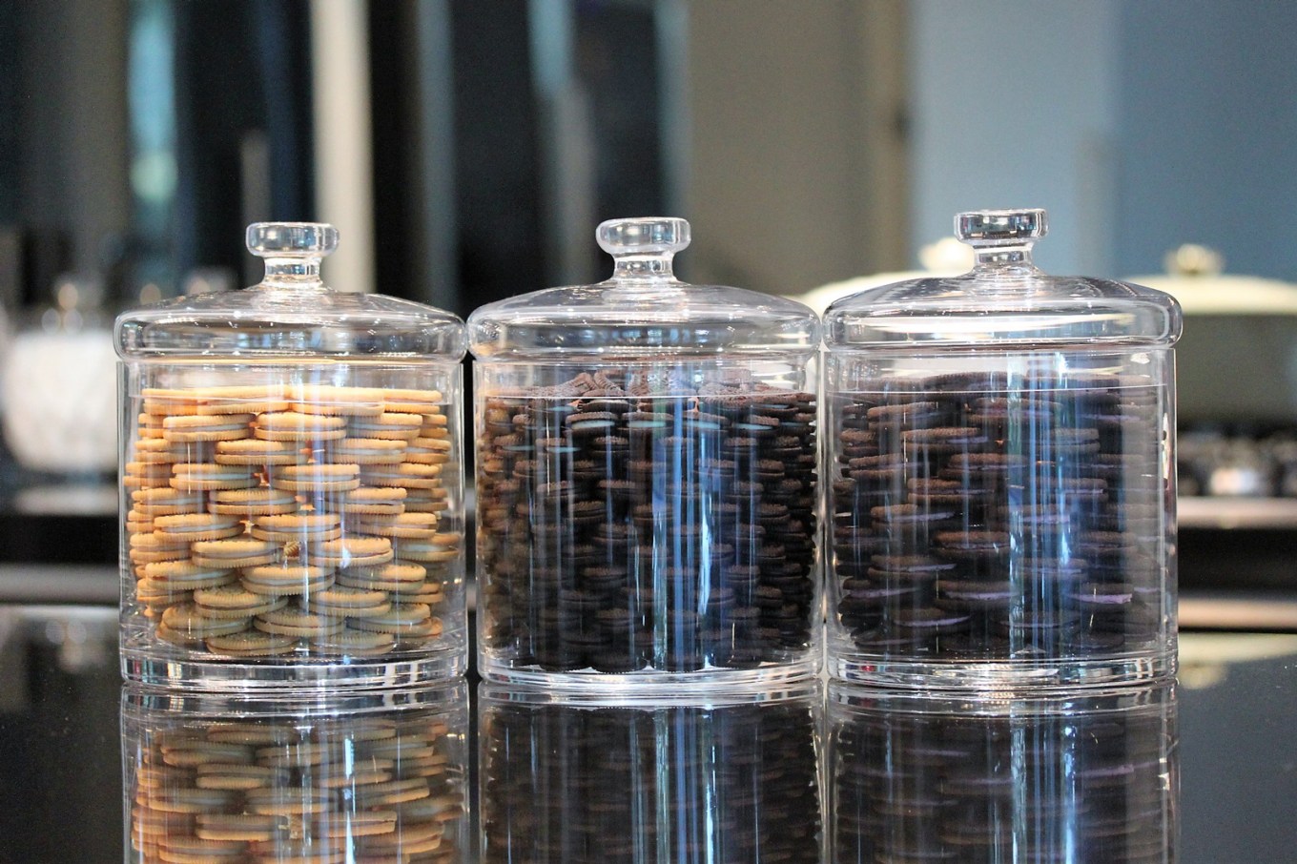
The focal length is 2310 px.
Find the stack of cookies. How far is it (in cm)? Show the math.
Location: (646, 524)
Edge pixels: (480, 526), (814, 522)
Apparent size = sqrt((814 - 480)**2 + (526 - 522)**2) = 334 px
Real size ~ 16.5 cm
Distance from the camera = focal length * real size / apparent size = 2310 * 16.5 / 334 = 114.1 cm
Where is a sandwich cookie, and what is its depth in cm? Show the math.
Location: (241, 400)
Edge pixels: (198, 401), (287, 399)
Apparent size = sqrt((287 - 198)**2 + (401 - 399)**2) = 89 px
Real size ~ 4.4 cm
Distance from the camera = focal length * real size / apparent size = 2310 * 4.4 / 89 = 114.2 cm
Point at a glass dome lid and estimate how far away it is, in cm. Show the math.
Location: (1002, 299)
Edge pixels: (827, 310), (1174, 299)
Apparent size = sqrt((1174 - 827)**2 + (310 - 299)**2) = 347 px
Real size ~ 17.4 cm
Distance from the camera = focal length * real size / apparent size = 2310 * 17.4 / 347 = 115.8 cm
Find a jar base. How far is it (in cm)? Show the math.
Location: (1004, 672)
Edge pixels: (828, 672), (1173, 672)
Apparent size = 1173 - 828 = 345 px
Real size ~ 17.1 cm
Distance from the camera = focal length * real size / apparent size = 2310 * 17.1 / 345 = 114.5 cm
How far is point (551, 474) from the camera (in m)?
1.14
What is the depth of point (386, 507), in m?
1.15
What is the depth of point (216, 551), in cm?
113.5
